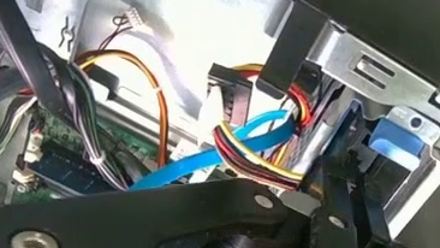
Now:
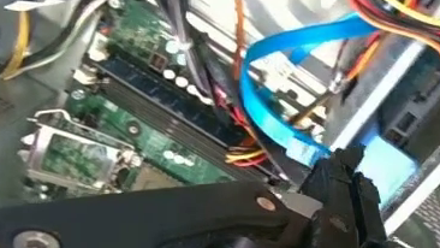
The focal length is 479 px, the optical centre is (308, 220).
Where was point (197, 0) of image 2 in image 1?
[129, 92]
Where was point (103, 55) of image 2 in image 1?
[36, 157]
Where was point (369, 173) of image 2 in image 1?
out of view
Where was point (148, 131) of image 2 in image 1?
hidden
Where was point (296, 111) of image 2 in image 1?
hidden
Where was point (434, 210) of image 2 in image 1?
out of view
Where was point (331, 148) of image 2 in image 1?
out of view
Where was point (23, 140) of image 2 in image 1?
out of view
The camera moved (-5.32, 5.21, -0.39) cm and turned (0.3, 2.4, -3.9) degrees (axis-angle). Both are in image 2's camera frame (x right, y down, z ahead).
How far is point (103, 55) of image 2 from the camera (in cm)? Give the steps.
Same point in image 1: (36, 157)
Lens distortion: small
With the camera's turn undone = (36, 157) rotated by (-0.3, -2.4, 3.9) degrees = (14, 139)
Disparity in x = 14 − 103 = -89 px
Pixels from centre = 14 − 308 = -294 px
Depth = (focal length × move right − pixels from centre × move ahead) ÷ disparity = (479 × (-5.32) − (-294) × (-0.39)) ÷ (-89) = (-2548.28 − 114.66) ÷ (-89) = -2662.94 ÷ (-89) = 29.9 cm
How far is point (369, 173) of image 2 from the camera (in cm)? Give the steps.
Same point in image 1: out of view, so can't triangulate
Estimated depth ≈ 19.3 cm
